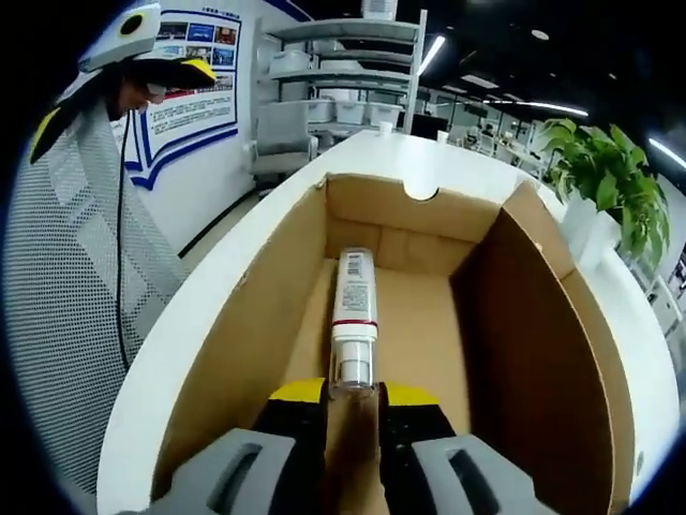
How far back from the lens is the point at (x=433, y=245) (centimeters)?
roughly 20.0 centimeters
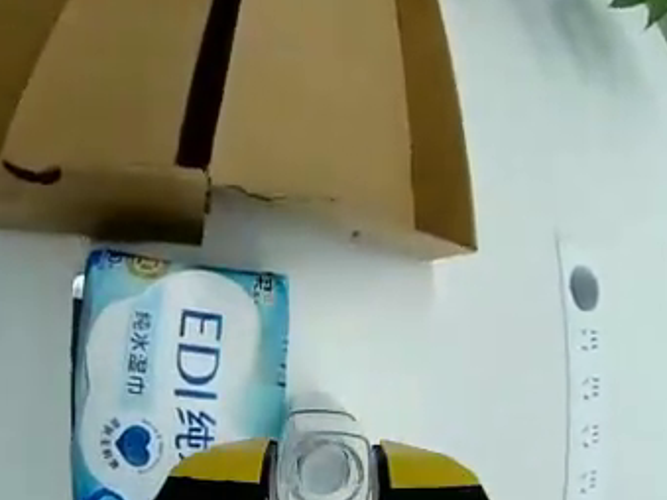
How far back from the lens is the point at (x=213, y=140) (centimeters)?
roughly 15.5 centimeters
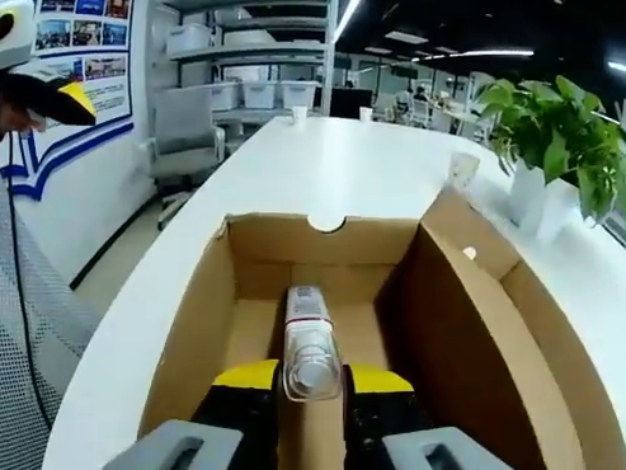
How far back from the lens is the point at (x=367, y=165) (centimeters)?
roughly 62.3 centimeters
